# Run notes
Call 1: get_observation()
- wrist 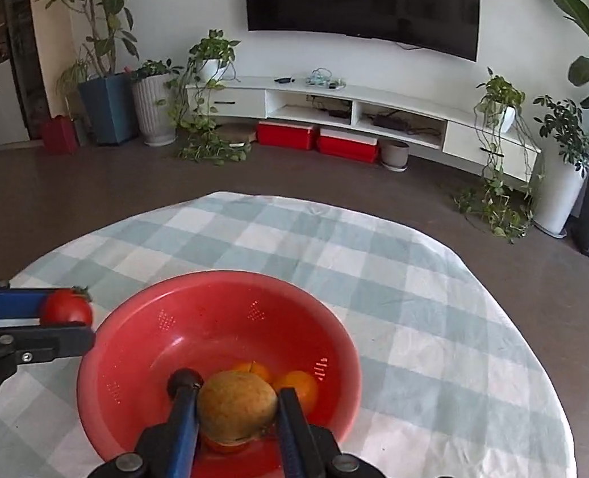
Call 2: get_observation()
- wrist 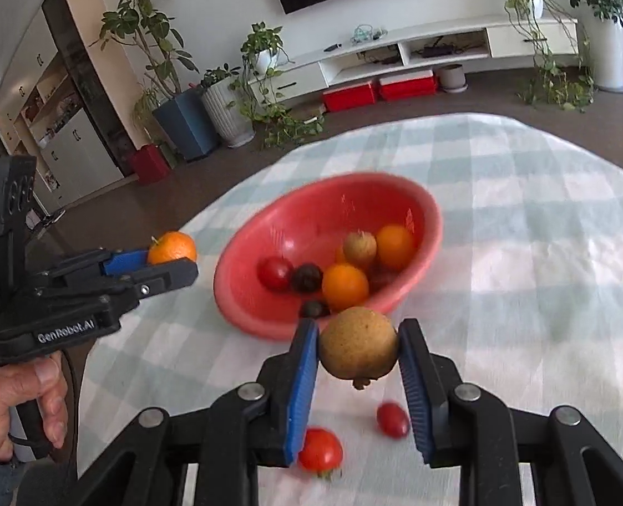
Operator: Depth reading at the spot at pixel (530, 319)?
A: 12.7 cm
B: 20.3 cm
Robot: B
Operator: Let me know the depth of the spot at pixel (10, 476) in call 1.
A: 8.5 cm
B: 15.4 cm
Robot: B
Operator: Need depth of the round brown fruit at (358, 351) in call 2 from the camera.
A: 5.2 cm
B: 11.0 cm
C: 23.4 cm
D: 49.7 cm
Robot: B
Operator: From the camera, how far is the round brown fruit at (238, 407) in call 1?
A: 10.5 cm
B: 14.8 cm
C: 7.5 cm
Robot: A
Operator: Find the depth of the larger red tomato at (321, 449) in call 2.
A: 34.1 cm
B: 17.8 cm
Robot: B
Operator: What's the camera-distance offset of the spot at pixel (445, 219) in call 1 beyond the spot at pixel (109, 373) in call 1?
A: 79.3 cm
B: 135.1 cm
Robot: B
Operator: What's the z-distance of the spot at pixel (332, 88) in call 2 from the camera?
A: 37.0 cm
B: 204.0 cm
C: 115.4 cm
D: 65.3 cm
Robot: B
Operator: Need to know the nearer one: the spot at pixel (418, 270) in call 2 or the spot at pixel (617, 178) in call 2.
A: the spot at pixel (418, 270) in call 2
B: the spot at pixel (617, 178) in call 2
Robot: A
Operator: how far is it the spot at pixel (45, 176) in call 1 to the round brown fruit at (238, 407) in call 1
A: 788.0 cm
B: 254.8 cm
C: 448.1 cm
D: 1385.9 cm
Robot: B
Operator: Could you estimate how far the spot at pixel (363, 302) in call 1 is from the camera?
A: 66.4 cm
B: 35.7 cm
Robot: B
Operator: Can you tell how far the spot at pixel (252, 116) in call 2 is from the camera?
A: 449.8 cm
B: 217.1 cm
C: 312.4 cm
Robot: B
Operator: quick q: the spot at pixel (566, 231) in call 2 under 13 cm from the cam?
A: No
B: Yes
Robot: A
